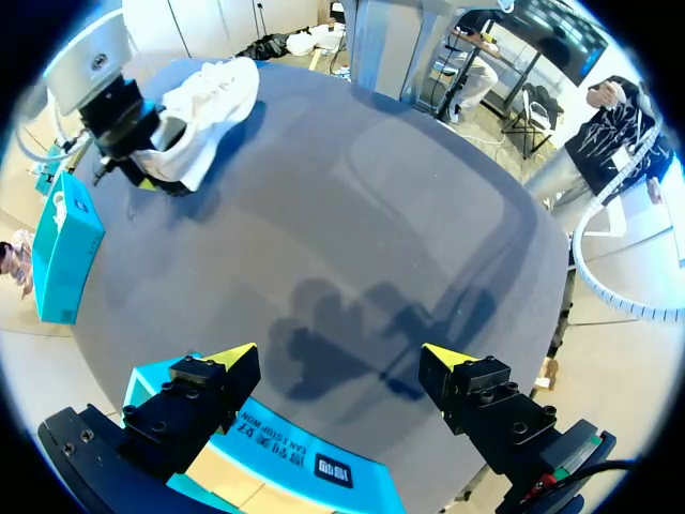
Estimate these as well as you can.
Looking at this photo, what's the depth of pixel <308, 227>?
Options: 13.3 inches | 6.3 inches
13.3 inches

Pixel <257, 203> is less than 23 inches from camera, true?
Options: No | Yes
Yes

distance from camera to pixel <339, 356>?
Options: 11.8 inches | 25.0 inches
11.8 inches

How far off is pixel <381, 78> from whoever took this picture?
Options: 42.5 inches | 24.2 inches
24.2 inches

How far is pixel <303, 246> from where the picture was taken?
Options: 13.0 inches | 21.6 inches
13.0 inches

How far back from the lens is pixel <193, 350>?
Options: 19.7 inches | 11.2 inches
11.2 inches

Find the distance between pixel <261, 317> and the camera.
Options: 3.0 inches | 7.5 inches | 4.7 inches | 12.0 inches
12.0 inches

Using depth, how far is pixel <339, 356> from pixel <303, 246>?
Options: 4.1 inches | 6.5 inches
6.5 inches

